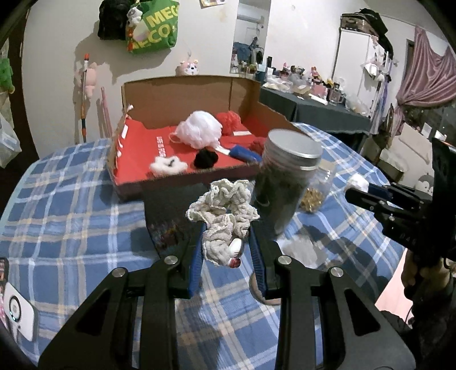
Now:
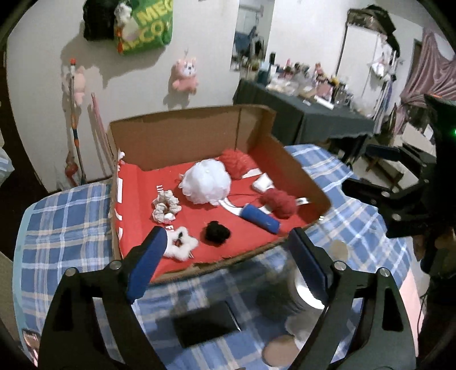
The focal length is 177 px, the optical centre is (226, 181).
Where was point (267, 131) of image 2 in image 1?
[255, 99]
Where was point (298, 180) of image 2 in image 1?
hidden
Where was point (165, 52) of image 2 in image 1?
[170, 53]
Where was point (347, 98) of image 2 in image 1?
[341, 96]
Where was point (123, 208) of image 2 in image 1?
[125, 143]
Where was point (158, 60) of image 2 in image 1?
[164, 61]
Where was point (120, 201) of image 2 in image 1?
[123, 137]
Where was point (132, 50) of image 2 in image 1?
[141, 49]
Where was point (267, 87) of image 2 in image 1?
[263, 86]
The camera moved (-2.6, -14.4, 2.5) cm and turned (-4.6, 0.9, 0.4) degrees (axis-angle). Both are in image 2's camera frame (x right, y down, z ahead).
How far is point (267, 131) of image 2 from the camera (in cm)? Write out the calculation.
In image 1: (255, 99)
Lens distortion: too large to triangulate
Depth by eye ≈ 41.6 cm
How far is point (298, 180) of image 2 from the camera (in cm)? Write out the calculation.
In image 1: hidden, so can't triangulate
Depth by eye ≈ 35.0 cm
